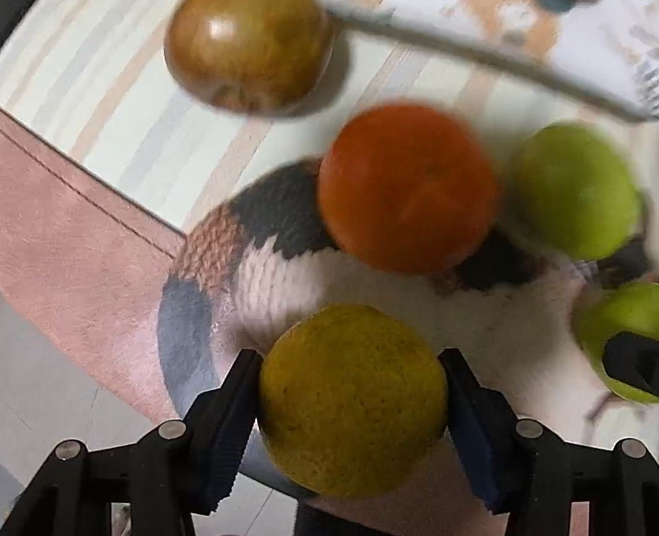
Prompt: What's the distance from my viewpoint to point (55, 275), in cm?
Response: That's 15.5 centimeters.

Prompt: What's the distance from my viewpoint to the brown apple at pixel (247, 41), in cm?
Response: That's 10.4 centimeters.

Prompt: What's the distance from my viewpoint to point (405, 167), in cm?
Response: That's 10.9 centimeters.

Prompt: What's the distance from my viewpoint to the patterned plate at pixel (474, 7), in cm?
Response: That's 15.4 centimeters.

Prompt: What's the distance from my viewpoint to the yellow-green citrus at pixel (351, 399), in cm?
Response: That's 8.6 centimeters.

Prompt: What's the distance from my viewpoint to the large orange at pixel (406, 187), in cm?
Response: That's 10.9 centimeters.

